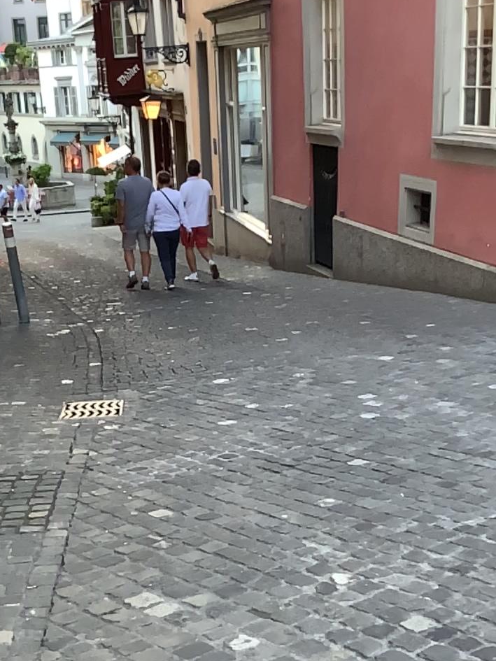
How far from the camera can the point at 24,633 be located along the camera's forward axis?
3.32 meters

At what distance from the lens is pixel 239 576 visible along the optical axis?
147 inches

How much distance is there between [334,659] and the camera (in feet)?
9.93

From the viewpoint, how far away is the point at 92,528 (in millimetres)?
4290

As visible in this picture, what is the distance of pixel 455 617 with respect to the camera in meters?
3.27

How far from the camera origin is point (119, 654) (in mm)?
3145
